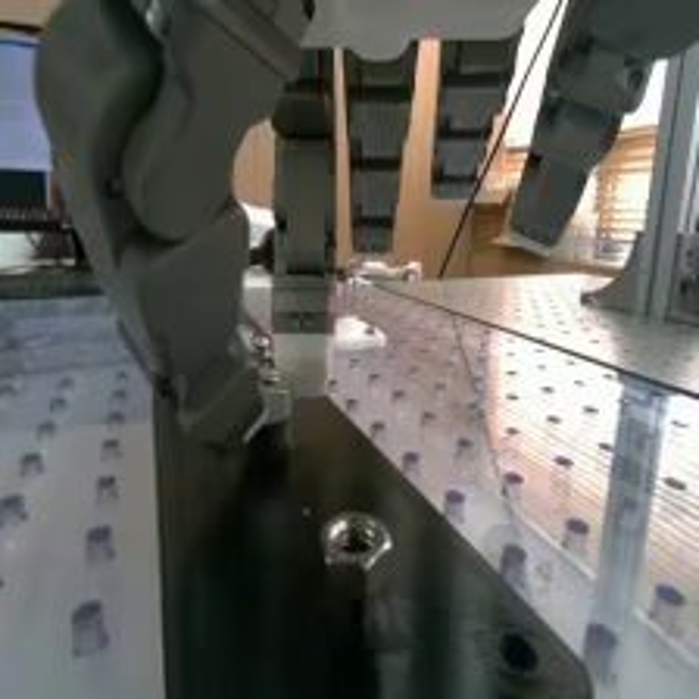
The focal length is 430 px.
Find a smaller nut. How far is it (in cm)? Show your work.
Pixel: (354, 541)
Endpoints: (322, 541), (391, 541)
Size in pixels = 391 - 322 = 69 px
Physical size ≈ 1.3 cm
Depth = focal length * physical size / size in pixels = 430 * 1.3 / 69 = 8.1 cm
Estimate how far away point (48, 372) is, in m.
0.224
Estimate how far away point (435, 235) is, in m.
3.236
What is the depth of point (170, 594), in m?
0.088
